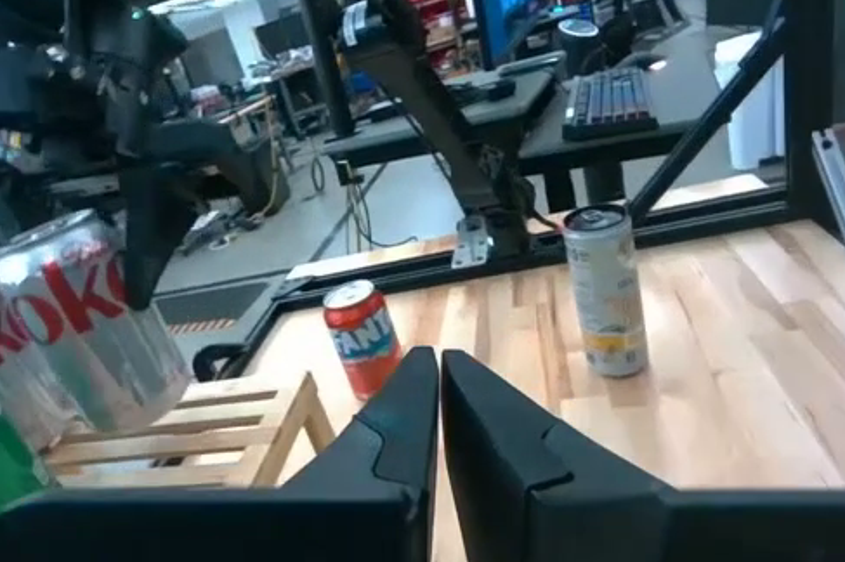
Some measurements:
The silver can at [596, 224] lies at roughly forty-eight centimetres from the camera.
The physical width of the silver can at [596, 224] comes out to six centimetres.
From one end to the other, the silver can at [596, 224] is roughly sixteen centimetres.
Measured from the camera, the red can at [356, 313] is fifty-five centimetres away.
